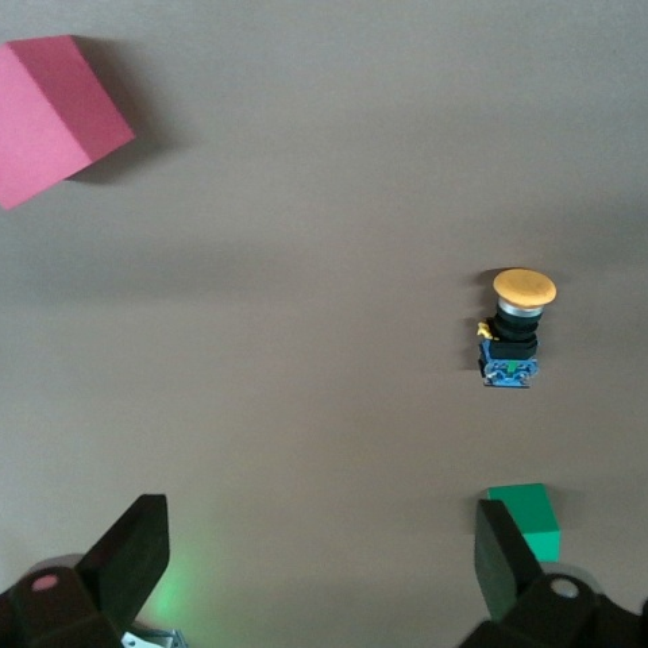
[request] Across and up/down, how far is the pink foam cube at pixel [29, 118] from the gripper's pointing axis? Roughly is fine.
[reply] 15 cm to the left, 16 cm up
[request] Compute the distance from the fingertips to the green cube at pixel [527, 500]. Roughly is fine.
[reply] 33 cm
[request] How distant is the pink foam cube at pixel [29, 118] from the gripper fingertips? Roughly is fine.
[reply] 23 cm
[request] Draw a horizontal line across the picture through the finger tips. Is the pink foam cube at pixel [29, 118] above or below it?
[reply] above
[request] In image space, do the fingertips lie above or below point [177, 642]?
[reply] above
